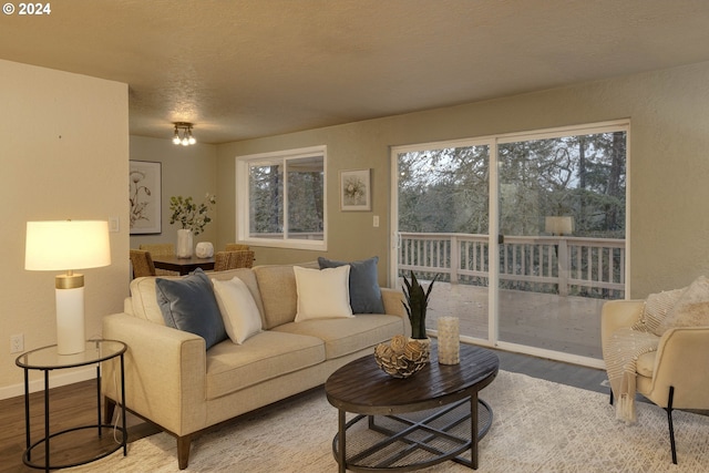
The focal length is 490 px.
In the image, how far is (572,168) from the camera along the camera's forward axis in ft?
13.9

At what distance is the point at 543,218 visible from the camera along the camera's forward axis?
173 inches

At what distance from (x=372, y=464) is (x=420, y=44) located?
243cm

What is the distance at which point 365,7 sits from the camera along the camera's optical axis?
2523mm

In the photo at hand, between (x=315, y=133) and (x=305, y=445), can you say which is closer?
(x=305, y=445)

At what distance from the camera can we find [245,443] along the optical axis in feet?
8.93

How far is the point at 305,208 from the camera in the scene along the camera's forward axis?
21.4ft

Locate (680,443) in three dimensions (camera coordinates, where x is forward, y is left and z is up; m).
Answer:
(2.70, -1.78, -1.13)

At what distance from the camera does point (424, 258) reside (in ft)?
17.3

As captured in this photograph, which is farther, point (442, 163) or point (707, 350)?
point (442, 163)

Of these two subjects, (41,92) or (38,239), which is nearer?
(38,239)

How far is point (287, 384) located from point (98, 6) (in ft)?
7.54

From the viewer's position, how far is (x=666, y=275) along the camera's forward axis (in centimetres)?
368

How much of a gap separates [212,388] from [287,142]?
441 cm

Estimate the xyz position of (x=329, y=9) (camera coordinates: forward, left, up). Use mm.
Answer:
(2549, 129, 1171)

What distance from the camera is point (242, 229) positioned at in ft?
23.9

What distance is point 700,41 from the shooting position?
3.03 meters

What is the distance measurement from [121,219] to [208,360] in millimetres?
1878

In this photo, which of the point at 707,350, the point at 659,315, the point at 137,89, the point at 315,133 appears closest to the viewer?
the point at 707,350

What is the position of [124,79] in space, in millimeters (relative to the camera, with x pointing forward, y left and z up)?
(3885, 1807, 1237)

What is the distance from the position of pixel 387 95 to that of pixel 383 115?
2.96 ft

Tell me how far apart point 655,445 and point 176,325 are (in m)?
2.70

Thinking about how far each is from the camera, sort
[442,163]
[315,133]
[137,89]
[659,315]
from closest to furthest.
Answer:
1. [659,315]
2. [137,89]
3. [442,163]
4. [315,133]
